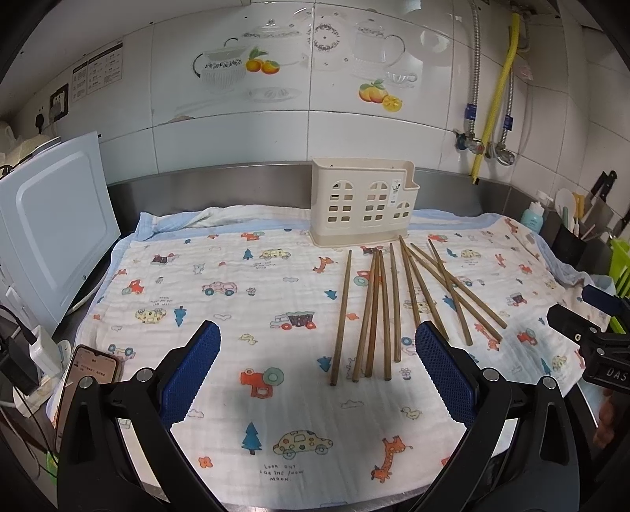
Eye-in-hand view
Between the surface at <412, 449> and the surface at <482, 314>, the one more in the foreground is the surface at <412, 449>.
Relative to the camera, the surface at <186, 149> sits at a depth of 16.3 inches.
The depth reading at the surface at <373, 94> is 16.2 inches.
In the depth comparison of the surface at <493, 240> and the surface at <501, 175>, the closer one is the surface at <493, 240>.
